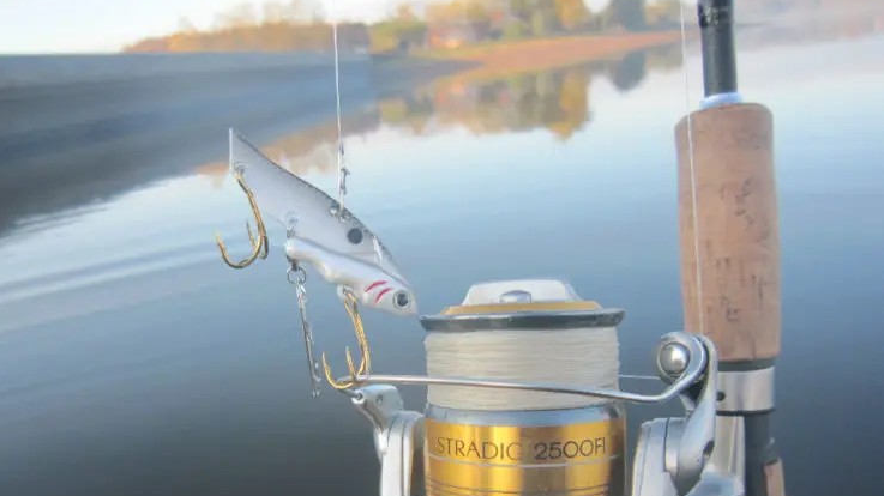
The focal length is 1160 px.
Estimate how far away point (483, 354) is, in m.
0.267
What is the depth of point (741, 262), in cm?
32.5
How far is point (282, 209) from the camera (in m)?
0.287
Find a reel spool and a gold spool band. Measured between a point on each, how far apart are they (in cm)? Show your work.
Reel spool: pixel (537, 455), depth ≈ 26.0 cm
Gold spool band: pixel (525, 467), depth ≈ 26.0 cm
Gap across the image ≈ 0.4 cm
Depth gap = 26.0 − 26.0 = 0.0 cm
Straight-line distance = √(gap across the image² + depth gap²) = √(0.4² + 0.0²) = 0.4 cm
